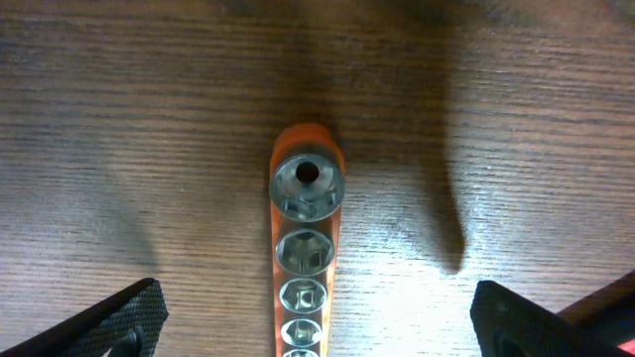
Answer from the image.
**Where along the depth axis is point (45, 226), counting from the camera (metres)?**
About 0.097 metres.

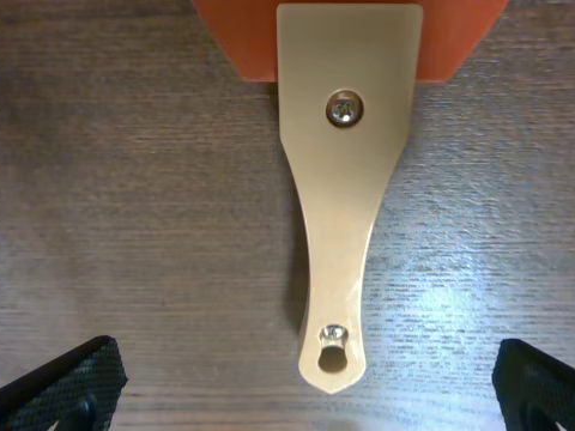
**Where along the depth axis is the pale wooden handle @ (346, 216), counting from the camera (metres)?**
About 0.112 metres.

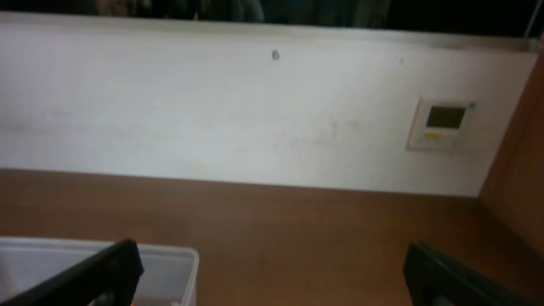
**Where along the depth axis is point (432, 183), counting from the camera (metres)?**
About 0.729 metres.

